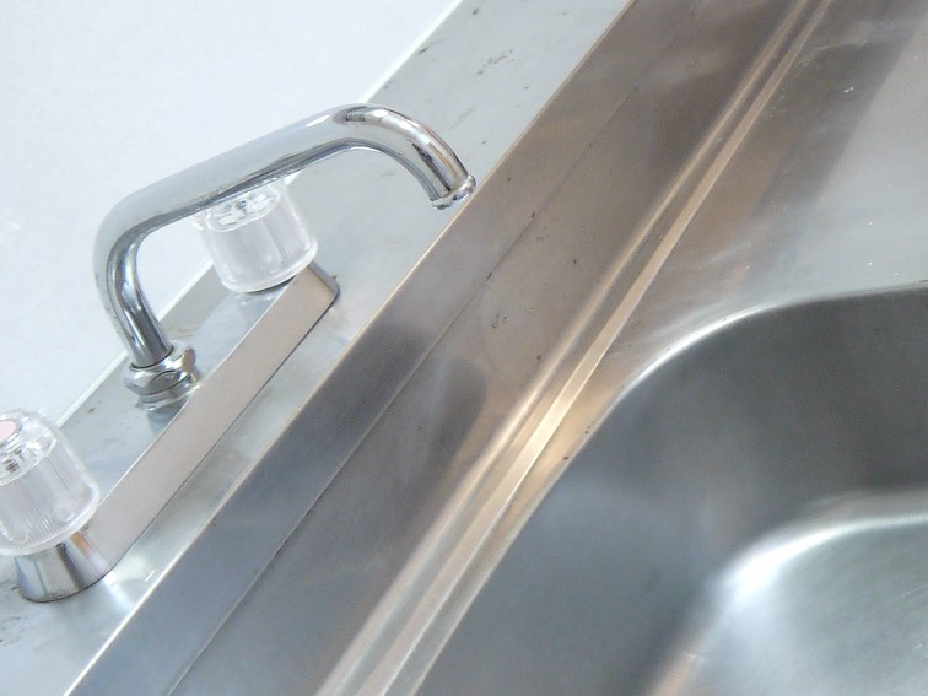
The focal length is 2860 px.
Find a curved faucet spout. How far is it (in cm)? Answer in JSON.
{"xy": [230, 182], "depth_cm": 117.6}
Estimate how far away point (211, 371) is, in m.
1.26
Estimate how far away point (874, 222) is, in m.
1.51
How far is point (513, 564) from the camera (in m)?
1.36
